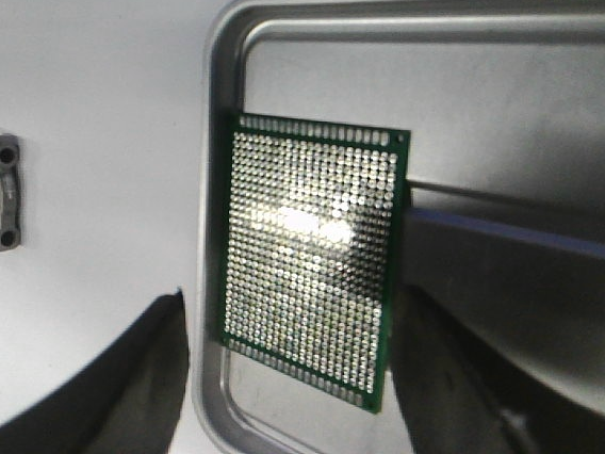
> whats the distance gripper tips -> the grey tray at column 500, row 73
7.5 centimetres
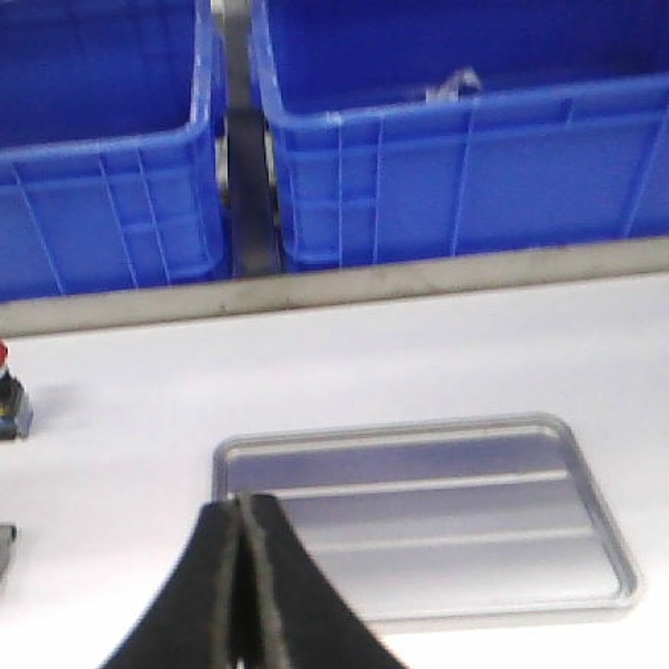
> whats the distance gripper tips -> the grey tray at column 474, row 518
37.5 centimetres
